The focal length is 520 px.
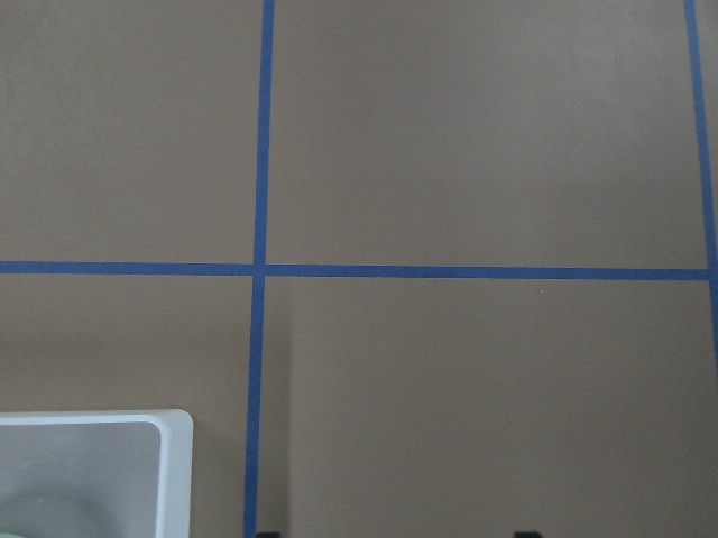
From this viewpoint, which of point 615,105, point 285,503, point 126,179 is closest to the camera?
point 285,503

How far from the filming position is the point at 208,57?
0.45 meters

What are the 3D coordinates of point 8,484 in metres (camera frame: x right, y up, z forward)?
(-0.268, -0.162, 0.395)

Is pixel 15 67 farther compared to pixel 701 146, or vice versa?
pixel 701 146

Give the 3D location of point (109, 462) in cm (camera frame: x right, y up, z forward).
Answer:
(-19.3, -14.7, 40.2)

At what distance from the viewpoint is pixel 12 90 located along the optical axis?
1.437 ft

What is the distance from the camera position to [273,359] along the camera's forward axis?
0.42 m

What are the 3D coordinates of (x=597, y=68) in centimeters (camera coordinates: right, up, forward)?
(21.9, 18.7, 47.9)

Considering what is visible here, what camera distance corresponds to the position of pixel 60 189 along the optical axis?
42.9cm

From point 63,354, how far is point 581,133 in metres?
0.48

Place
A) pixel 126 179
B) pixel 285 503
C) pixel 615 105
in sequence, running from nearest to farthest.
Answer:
pixel 285 503
pixel 126 179
pixel 615 105

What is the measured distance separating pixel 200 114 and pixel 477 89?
0.802 ft

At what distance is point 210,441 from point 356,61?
1.130 feet

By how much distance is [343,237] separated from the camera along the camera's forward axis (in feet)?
1.45

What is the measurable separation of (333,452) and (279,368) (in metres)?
0.08

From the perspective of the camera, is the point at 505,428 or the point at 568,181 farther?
the point at 568,181

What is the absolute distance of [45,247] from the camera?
1.386 ft

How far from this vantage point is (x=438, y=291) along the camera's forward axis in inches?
17.33

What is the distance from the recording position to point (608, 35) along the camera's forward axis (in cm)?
48.5

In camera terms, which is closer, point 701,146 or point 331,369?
point 331,369

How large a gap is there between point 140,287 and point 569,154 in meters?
0.39

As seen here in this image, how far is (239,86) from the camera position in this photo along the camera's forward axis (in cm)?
45.2

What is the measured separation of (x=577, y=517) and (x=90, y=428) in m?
0.39
